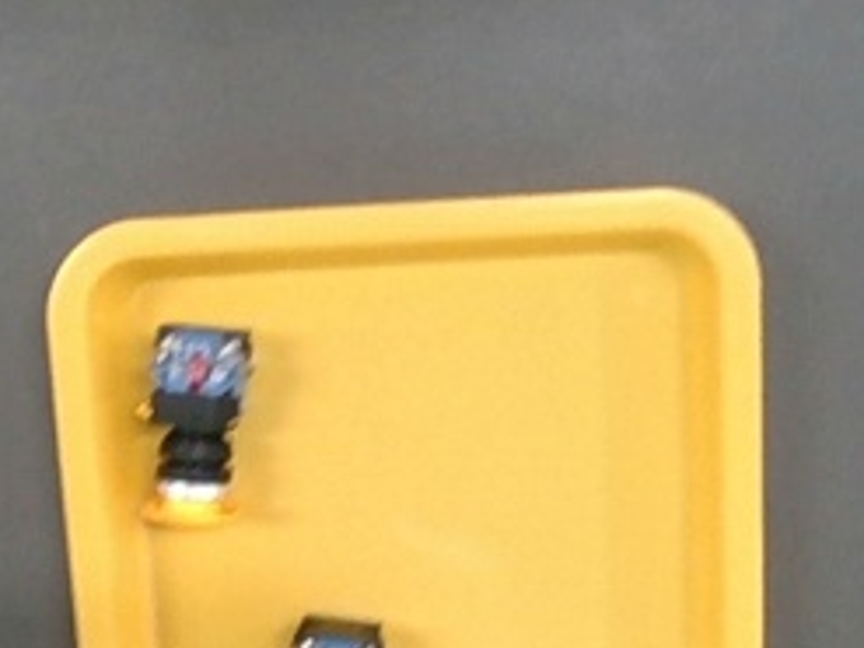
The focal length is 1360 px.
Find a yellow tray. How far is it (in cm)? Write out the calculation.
Location: (498, 429)
Edge pixels: (77, 638), (762, 600)
Span in the image = √((762 − 77)² + (638 − 600)²) = 686 px
Actual span ≈ 26.6 cm
Distance from the camera = focal length × actual span / span in the image = 1360 × 26.6 / 686 = 52.7 cm
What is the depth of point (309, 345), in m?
0.54
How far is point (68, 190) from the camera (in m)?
0.54
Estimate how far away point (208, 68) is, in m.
0.53
